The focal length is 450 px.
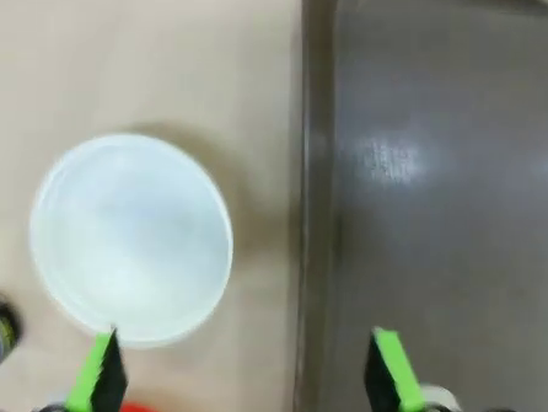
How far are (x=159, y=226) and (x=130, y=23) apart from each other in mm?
128

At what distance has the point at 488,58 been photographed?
0.24 m

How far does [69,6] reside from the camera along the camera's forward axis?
0.802ft

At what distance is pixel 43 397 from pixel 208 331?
0.530 feet

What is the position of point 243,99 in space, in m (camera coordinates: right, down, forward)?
(-0.017, -0.062, 0.255)

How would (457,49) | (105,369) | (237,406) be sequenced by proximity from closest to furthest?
(105,369), (457,49), (237,406)

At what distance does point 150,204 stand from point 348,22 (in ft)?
0.53

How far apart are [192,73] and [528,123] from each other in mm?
211

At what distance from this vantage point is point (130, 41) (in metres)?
0.25

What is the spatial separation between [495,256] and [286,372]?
0.16m

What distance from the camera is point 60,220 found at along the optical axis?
271 millimetres

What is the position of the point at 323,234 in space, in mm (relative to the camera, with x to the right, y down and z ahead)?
(29, 16, 260)

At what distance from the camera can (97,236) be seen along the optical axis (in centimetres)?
27.5

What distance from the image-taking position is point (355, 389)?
0.29 m

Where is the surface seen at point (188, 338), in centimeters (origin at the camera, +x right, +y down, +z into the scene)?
(-5.7, 8.9, 28.8)

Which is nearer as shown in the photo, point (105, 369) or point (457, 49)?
point (105, 369)

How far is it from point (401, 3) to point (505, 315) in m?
0.21

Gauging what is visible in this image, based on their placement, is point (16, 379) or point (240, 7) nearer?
point (240, 7)

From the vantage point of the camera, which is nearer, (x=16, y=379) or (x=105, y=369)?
(x=105, y=369)

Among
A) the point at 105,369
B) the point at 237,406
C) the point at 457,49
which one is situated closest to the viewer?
the point at 105,369

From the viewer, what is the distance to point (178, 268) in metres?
0.28

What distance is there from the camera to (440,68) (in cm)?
24.4

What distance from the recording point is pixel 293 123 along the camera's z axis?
0.842 ft
